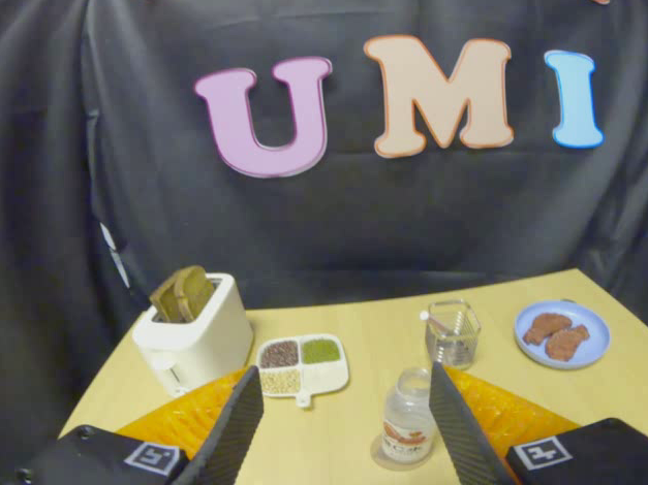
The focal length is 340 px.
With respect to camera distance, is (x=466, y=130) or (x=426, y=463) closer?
(x=426, y=463)

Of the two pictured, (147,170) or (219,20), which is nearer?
(219,20)

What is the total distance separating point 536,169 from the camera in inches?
27.99

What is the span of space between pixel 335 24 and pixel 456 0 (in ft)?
0.990

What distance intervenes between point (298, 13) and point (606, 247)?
3.619 feet

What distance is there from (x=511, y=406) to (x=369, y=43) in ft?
2.461

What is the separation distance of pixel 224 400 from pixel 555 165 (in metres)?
0.914

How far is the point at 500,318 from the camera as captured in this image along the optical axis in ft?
2.018

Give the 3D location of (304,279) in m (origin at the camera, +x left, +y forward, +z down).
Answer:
(0.050, 0.850, 0.106)

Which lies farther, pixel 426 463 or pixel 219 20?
pixel 219 20

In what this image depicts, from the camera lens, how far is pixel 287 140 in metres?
0.698

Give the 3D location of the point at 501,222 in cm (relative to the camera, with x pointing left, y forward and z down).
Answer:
(-44.8, 77.3, -5.9)

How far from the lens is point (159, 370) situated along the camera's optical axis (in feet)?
1.348

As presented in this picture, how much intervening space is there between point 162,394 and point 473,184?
0.821 meters

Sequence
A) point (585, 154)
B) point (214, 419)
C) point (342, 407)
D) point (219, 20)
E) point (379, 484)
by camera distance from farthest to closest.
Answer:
point (585, 154), point (219, 20), point (342, 407), point (379, 484), point (214, 419)

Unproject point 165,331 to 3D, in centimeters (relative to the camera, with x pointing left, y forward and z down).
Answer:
(22.6, 42.8, 14.3)

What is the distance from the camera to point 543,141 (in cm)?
68.0

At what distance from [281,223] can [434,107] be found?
459 mm

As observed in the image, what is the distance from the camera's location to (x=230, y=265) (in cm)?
83.4

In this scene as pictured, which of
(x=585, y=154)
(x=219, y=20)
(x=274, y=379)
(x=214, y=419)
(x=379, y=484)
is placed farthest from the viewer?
(x=585, y=154)

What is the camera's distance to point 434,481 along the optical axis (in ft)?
0.982

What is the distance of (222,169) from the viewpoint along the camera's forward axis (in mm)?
727

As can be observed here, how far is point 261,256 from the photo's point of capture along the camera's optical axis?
822mm
